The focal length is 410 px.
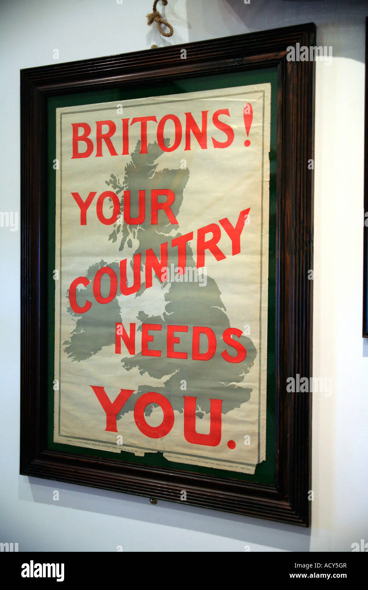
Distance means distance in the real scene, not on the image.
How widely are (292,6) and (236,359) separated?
969 mm

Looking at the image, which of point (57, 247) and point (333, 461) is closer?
point (333, 461)

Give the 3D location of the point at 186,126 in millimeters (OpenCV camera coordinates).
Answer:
(7, -488, 1186)

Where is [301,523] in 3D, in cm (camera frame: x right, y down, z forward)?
(31, 60, 108)

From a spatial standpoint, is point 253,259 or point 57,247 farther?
point 57,247

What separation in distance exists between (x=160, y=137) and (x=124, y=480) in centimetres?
104

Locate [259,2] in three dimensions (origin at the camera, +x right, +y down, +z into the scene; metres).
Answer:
(0.21, -0.81, 1.13)

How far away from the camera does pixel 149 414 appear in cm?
122

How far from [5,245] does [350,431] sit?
125cm

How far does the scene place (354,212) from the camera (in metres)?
1.08

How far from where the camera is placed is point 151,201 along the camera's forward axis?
1222mm

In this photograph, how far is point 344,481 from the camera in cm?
108

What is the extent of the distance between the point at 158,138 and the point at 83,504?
117cm

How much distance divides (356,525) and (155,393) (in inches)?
25.2

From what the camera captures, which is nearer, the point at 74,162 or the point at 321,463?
the point at 321,463

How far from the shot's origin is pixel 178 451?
47.1 inches

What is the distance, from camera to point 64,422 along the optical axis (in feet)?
4.36

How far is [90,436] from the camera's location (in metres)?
1.30

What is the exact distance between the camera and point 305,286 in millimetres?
1093

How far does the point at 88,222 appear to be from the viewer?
1.30 m

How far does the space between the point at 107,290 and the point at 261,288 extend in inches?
18.7
